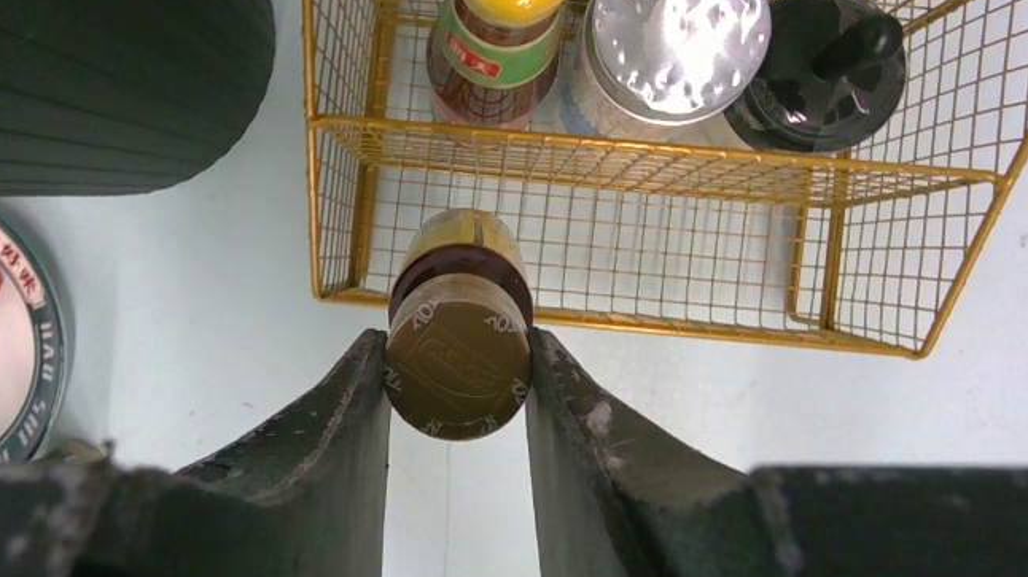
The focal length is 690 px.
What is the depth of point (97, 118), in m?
0.25
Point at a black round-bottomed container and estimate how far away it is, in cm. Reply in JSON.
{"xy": [27, 18], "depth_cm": 18.2}
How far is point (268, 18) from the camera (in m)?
0.38
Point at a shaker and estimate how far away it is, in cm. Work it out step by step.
Position in the image: (673, 38)
Opposite edges: (586, 22), (756, 69)
Apparent span = √((756 − 586)² + (69 − 22)²) = 176 px
Physical span ≈ 5.6 cm
Depth = focal length × physical span / apparent span = 690 × 5.6 / 176 = 22.0 cm
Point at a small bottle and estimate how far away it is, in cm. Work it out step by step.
Position in the image: (459, 352)
Opposite edges: (391, 322), (529, 327)
Apparent span = √((529 − 391)² + (327 − 322)²) = 138 px
Physical span ≈ 2.6 cm
Depth = focal length × physical span / apparent span = 690 × 2.6 / 138 = 13.0 cm
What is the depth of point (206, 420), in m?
0.41
